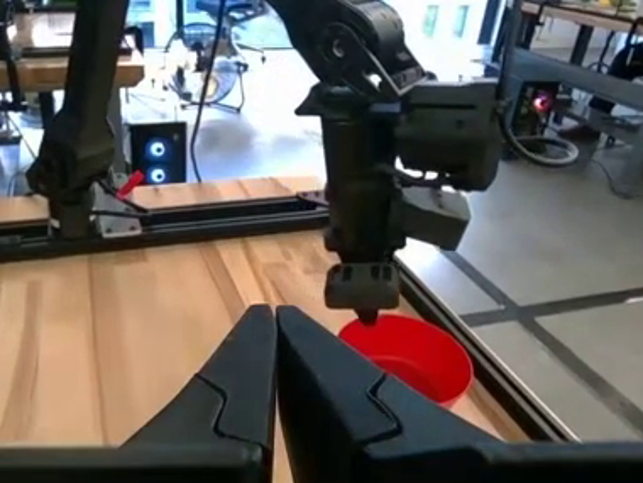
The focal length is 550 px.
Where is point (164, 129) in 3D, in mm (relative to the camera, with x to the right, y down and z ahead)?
(-670, -479, 2290)

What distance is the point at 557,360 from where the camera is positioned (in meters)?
2.003

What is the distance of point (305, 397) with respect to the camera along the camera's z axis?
84 mm

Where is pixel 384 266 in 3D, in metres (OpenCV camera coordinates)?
(0.047, 0.019, 0.436)

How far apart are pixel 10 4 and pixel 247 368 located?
1859 millimetres

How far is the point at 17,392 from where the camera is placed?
457 mm

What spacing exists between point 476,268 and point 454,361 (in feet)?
6.646

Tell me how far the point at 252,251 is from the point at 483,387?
31.8cm

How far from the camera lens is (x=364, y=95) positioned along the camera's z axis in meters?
0.415

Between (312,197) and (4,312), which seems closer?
(4,312)

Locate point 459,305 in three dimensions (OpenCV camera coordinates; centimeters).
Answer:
(51.4, 24.5, 221.0)

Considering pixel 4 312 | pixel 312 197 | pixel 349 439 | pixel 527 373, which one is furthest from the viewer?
pixel 527 373

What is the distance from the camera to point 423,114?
15.87 inches

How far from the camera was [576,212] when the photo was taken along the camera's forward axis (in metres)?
3.120

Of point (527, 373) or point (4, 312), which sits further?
point (527, 373)

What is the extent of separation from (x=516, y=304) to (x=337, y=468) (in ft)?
7.669

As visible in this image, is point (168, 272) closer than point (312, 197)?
Yes

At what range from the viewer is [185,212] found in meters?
0.756

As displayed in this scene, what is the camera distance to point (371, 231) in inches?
18.00

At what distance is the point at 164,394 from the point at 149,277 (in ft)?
0.629

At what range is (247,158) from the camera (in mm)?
3292

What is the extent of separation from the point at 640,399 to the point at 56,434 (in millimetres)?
1929

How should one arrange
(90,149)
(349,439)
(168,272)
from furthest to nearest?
1. (168,272)
2. (90,149)
3. (349,439)
